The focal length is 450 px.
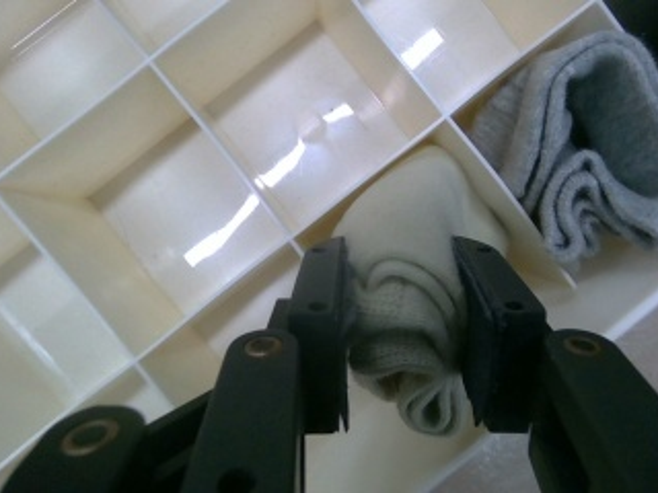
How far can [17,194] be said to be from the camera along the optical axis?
0.447ft

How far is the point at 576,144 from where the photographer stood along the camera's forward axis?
0.384 ft

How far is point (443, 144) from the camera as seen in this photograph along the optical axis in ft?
0.423

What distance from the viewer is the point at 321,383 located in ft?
0.241

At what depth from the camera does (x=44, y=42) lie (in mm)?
171

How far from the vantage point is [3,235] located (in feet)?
0.511

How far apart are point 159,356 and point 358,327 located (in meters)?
0.083

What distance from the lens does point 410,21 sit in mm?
170

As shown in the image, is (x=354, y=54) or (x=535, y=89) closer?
(x=535, y=89)

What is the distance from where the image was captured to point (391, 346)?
83 mm

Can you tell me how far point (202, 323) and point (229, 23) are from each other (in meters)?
0.106

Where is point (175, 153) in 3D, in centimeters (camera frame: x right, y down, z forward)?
(-5.8, -3.6, 17.3)

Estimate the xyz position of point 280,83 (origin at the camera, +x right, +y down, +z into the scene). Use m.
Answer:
(-0.018, -0.062, 0.171)

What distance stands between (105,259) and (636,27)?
0.188 metres

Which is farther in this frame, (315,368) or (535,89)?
(535,89)

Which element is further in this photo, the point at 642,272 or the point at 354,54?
the point at 354,54

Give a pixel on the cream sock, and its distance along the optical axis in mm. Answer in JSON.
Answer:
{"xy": [414, 309], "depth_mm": 83}

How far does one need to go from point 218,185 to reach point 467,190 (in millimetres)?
95
